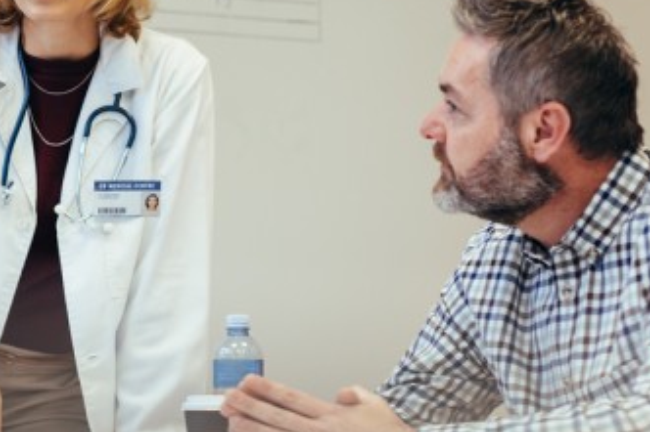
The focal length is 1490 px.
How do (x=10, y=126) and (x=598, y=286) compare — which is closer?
(x=598, y=286)

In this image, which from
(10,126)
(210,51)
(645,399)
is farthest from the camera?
(210,51)

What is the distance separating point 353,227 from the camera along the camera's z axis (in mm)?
3320

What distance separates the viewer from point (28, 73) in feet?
6.88

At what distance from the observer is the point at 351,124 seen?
3.33 metres

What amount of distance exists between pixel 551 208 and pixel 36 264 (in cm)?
74

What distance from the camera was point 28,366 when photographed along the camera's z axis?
1.98 m

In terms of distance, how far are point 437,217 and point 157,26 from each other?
785 mm

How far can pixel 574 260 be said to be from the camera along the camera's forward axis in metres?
1.60

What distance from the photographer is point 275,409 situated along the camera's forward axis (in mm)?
1319

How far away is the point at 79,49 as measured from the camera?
2.13 meters

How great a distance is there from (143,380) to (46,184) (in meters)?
0.30

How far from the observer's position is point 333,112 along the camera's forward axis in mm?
3309

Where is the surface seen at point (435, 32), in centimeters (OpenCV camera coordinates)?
(25, -42, 343)

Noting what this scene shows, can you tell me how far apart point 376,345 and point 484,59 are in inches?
66.9

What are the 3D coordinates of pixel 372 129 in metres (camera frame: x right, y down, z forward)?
(0.11, -0.19, 3.35)

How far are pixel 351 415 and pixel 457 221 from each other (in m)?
2.13

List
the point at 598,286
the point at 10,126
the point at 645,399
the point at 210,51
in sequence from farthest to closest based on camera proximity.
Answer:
the point at 210,51 → the point at 10,126 → the point at 598,286 → the point at 645,399

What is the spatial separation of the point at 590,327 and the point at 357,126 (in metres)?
1.79

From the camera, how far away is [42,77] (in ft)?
6.93

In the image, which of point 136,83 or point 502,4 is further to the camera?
point 136,83

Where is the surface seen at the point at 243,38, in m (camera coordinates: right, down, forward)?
(-0.18, -0.39, 3.22)

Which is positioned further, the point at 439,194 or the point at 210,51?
the point at 210,51
